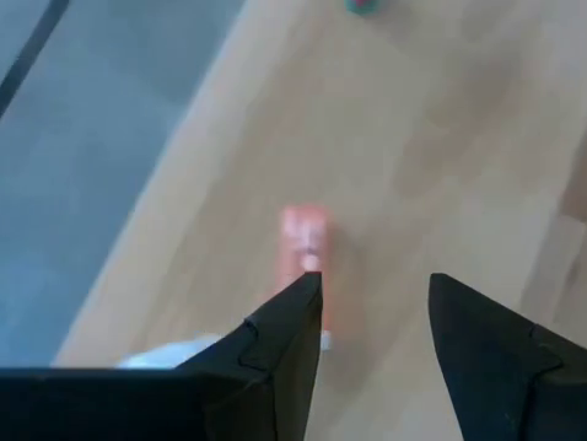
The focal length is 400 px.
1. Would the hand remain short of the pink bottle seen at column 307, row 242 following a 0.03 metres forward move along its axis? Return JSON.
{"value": true}
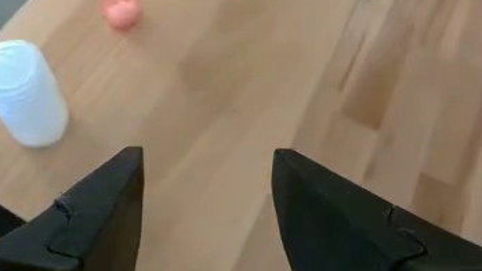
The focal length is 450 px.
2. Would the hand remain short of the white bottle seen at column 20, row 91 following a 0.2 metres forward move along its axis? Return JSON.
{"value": false}
